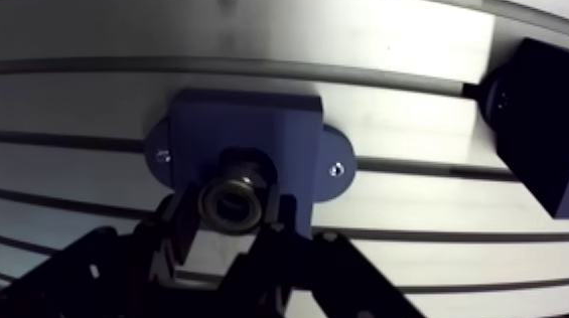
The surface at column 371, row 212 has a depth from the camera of 23.1 centimeters.
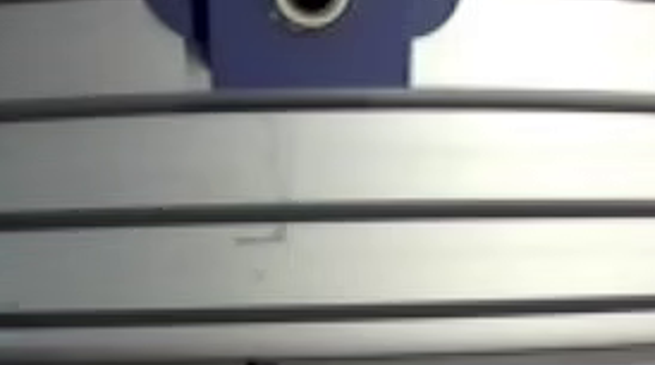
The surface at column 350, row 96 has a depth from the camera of 37.4 centimeters.
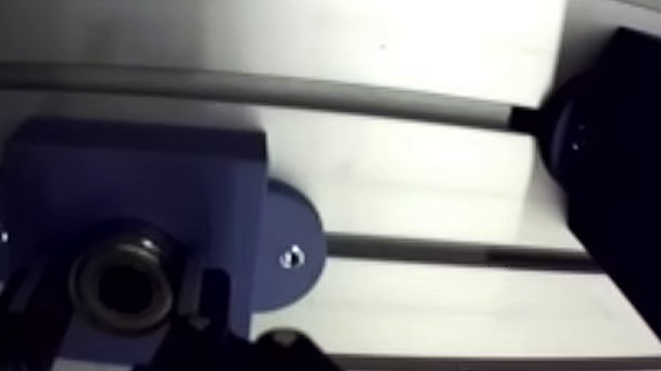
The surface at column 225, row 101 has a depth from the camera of 18.6 centimeters.
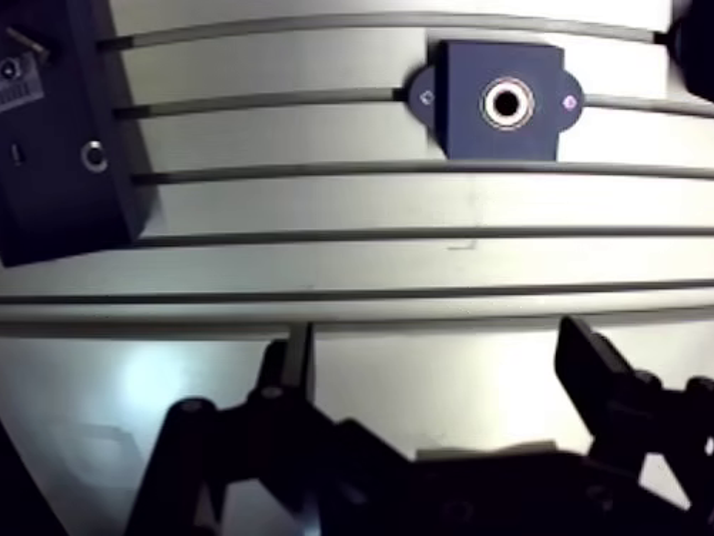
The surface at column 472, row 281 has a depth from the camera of 40.7 centimeters.
